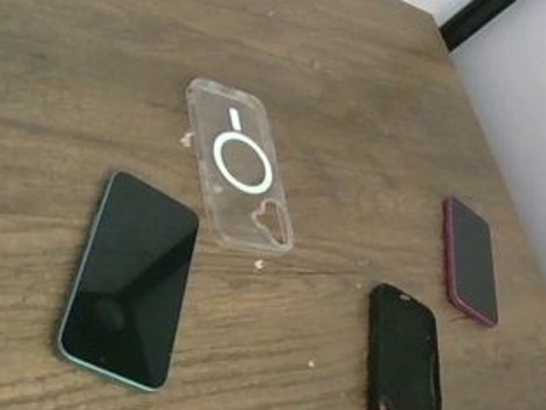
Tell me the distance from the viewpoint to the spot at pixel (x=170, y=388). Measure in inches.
17 in

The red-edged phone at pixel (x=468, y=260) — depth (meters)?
0.71 m

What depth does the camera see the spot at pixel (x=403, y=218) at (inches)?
27 in

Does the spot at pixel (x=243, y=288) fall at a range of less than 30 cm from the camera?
no

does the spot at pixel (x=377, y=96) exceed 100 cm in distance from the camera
no

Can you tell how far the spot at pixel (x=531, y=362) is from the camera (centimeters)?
71 cm

